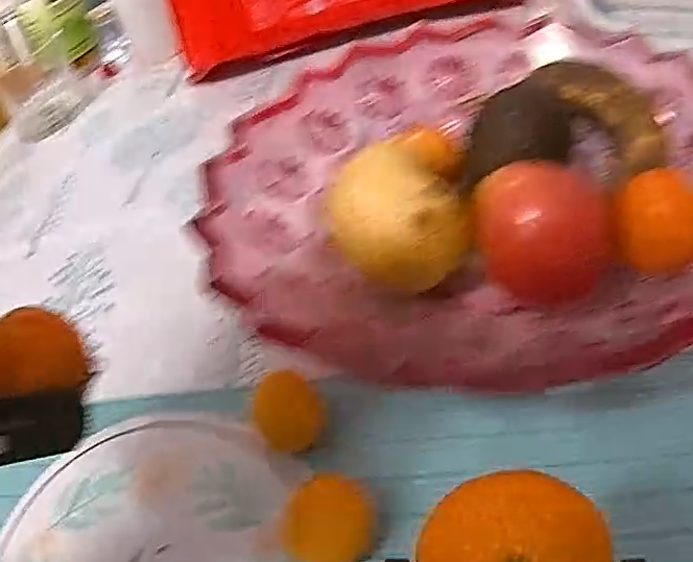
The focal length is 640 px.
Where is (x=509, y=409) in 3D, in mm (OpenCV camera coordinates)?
(68, 54, 257)

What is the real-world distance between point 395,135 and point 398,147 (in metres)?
0.086

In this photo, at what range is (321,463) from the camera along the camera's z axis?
0.261 m

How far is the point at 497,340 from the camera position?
26.4 centimetres

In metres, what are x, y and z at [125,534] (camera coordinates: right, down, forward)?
(-0.105, 0.107, 0.262)

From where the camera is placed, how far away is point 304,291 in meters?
0.278

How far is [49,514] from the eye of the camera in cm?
27.9

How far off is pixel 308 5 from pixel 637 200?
1.183 ft

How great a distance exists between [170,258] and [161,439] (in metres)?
0.128

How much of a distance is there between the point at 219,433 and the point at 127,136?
0.331 metres

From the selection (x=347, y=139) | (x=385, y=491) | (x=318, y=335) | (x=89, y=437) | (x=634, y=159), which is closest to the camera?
(x=318, y=335)

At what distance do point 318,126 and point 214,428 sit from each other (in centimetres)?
17.3

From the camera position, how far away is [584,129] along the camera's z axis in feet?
1.054

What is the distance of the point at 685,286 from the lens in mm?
234

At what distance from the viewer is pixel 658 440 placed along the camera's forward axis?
0.753 ft

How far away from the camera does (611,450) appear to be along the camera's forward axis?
0.761ft

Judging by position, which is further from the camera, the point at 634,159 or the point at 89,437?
the point at 89,437

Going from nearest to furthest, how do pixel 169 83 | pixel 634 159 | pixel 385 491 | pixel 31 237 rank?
pixel 385 491
pixel 634 159
pixel 31 237
pixel 169 83

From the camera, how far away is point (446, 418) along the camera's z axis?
262mm

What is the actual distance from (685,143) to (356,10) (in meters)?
0.311

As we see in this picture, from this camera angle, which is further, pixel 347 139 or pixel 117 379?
pixel 347 139

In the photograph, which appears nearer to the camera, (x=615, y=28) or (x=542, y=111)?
(x=542, y=111)

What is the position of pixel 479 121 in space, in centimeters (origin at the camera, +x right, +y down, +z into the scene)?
(6.6, -8.5, 32.4)
